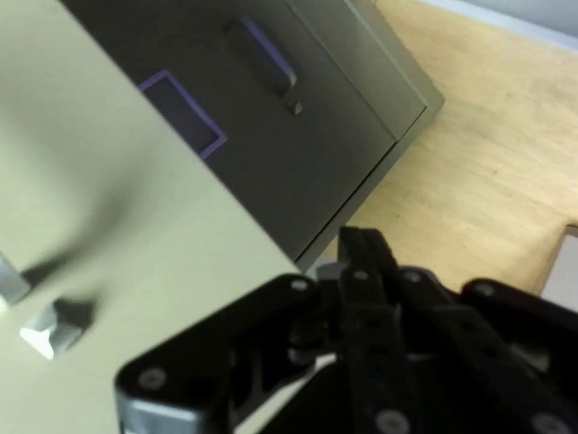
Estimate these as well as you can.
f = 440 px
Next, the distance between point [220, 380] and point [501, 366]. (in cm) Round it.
Just about 5 cm.
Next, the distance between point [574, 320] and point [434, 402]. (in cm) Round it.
Just about 5 cm.
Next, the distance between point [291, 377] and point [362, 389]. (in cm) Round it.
Just about 5 cm.
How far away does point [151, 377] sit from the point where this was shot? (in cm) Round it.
About 8 cm from the camera.
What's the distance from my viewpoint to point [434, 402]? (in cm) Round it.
8 cm.
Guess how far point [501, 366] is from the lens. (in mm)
Maybe 86 mm.
